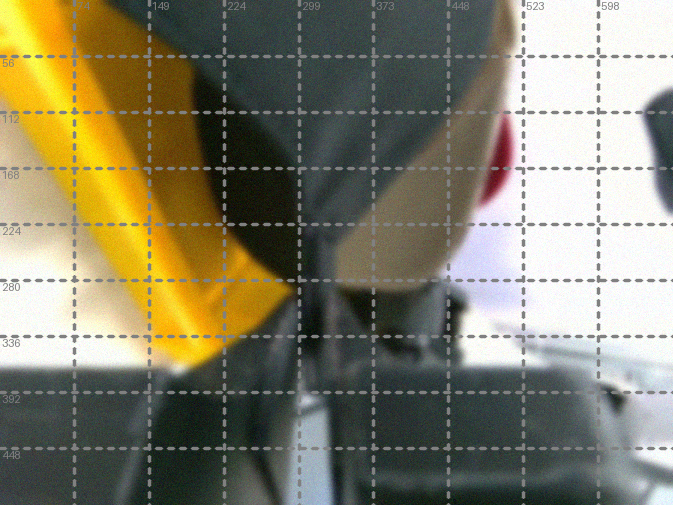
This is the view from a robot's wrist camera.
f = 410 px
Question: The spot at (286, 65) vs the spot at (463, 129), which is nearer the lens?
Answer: The spot at (286, 65).

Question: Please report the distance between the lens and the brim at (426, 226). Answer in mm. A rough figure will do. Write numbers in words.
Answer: Two hundred forty-seven millimetres.

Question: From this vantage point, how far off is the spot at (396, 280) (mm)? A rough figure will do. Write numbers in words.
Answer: Two hundred fifty-two millimetres.

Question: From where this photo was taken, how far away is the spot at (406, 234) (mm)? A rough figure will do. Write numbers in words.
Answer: Two hundred fifty-four millimetres.

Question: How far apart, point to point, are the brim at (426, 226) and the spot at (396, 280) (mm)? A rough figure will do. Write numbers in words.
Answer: Thirty-seven millimetres.

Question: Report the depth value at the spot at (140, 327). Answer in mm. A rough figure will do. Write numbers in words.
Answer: Two hundred thirty-four millimetres.

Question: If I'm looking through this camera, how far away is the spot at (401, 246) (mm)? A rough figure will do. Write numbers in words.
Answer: Two hundred fifty-five millimetres.

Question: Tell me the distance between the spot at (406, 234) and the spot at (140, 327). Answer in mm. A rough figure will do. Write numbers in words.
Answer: One hundred sixty-five millimetres.

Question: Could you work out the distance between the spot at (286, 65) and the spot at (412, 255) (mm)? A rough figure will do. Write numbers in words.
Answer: One hundred sixty-two millimetres.

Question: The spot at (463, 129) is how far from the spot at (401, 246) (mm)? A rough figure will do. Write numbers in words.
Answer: Seventy-six millimetres.

